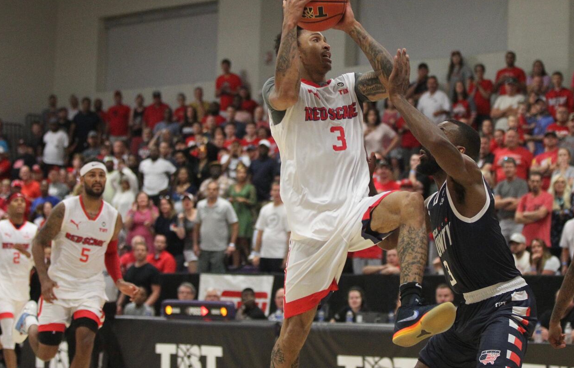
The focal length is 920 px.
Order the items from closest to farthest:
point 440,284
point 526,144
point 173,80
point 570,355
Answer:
1. point 570,355
2. point 440,284
3. point 526,144
4. point 173,80

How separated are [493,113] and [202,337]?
7.06 meters

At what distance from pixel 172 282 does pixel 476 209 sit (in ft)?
29.6

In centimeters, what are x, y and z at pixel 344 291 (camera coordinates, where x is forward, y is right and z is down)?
(1228, 77, 144)

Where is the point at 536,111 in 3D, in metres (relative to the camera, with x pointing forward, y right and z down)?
(15.13, 4.12, -1.20)

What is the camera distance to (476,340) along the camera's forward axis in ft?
17.4

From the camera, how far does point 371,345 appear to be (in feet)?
33.9

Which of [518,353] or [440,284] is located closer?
[518,353]

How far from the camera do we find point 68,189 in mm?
19105

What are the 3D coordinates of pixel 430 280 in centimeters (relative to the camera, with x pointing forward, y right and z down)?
(1128, 177, 119)

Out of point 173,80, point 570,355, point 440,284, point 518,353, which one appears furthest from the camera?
point 173,80

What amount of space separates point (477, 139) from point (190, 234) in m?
10.2

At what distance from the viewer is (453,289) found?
5.56m

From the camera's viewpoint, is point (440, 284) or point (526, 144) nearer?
point (440, 284)

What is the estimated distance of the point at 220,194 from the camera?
15671 mm

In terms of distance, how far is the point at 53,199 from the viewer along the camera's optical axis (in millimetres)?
17680

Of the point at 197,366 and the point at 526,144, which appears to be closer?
the point at 197,366

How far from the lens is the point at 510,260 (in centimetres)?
531

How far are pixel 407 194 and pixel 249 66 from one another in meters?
16.6

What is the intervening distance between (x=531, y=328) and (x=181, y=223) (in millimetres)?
10293

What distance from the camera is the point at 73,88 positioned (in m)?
25.8

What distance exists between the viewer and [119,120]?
73.6 feet

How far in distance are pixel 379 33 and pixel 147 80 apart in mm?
7205
